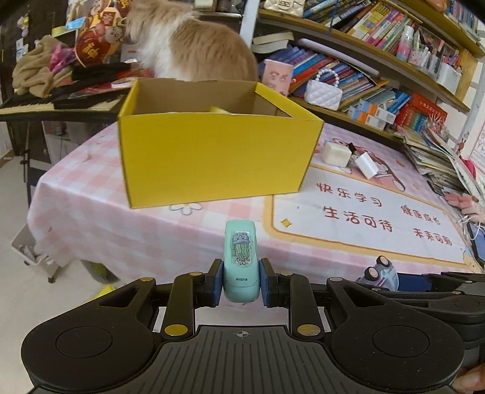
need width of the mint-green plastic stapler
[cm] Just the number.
2.2

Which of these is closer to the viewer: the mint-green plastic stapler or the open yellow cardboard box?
mint-green plastic stapler

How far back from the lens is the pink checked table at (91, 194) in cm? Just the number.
25.7

